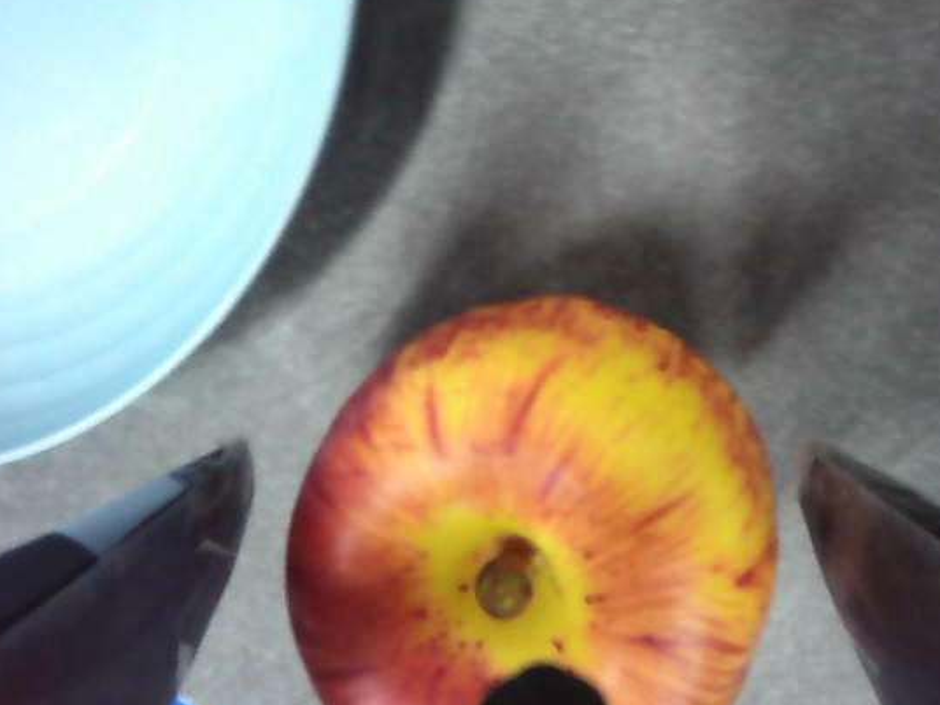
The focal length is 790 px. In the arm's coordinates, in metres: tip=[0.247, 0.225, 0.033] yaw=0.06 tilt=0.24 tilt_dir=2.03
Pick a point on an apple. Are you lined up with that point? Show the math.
Apple: at (535, 505)
Going straight down, the gripper lands at: (530, 462)
Error right in the picture: about 0.003 m
Error up in the picture: about 0.008 m (measured parallel to the ground, though from here the point appears below the landing spot)
Picture right, in the arm's axes = (cos(yaw), sin(yaw)) = (cos(0.06), sin(0.06)) = (0.998, 0.060)
Picture up, in the arm's axes = (-sin(yaw), cos(yaw)) = (-0.060, 0.998)
Move = error right * picture right + error up * picture up = 0.003 * (0.998, 0.060) + 0.008 * (-0.060, 0.998) = (0.003, 0.008) m
Target = tip + move = (0.247, 0.225) + (0.003, 0.008) = (0.250, 0.233) m
Distance to move = sqrt(0.003^2 + 0.008^2) = 0.009 m
Lined up (within 0.02 m)? 0.009 < 0.02, so yes
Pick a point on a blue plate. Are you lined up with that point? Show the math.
Blue plate: at (116, 137)
Going straight down, the gripper lands at: (530, 462)
Error right in the picture: about -0.081 m
Error up in the picture: about 0.054 m
Picture right, in the arm's axes = (cos(yaw), sin(yaw)) = (cos(0.06), sin(0.06)) = (0.998, 0.060)
Picture up, in the arm's axes = (-sin(yaw), cos(yaw)) = (-0.060, 0.998)
Move = error right * picture right + error up * picture up = -0.081 * (0.998, 0.060) + 0.054 * (-0.060, 0.998) = (-0.084, 0.049) m
Target = tip + move = (0.247, 0.225) + (-0.084, 0.049) = (0.163, 0.274) m
Distance to move = sqrt((-0.084)^2 + 0.049^2) = 0.097 m
Lined up (within 0.02 m)? 0.097 >= 0.02, so no
